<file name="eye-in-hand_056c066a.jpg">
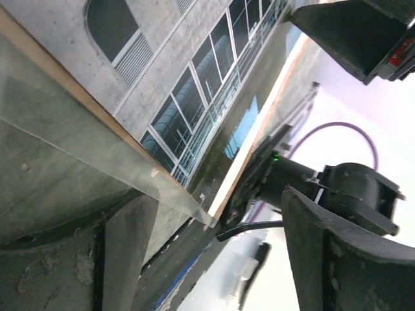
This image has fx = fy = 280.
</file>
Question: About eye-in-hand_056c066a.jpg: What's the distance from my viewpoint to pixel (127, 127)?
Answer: 108 mm

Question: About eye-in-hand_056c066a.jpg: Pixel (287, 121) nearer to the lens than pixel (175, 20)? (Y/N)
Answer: N

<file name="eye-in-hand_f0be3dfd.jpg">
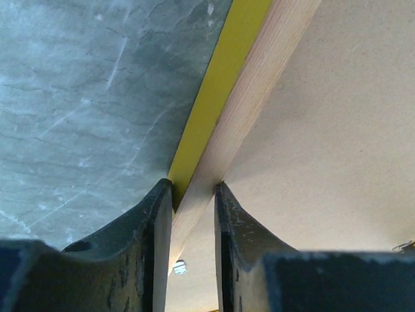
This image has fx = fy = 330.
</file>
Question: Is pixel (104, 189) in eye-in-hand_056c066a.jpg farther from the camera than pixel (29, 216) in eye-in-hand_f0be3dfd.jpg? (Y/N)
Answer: N

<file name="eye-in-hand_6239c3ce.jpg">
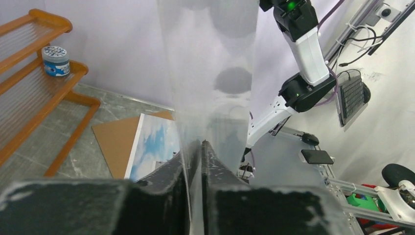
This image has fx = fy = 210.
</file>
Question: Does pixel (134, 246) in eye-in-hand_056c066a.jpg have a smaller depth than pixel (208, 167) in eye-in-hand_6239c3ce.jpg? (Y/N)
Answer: N

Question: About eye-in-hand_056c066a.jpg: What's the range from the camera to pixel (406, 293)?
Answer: 49 mm

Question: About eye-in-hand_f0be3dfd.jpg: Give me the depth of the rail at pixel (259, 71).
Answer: 106 mm

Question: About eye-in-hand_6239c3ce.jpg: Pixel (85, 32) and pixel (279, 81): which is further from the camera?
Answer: pixel (279, 81)

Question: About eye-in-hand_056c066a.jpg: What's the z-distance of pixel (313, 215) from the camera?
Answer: 97 mm

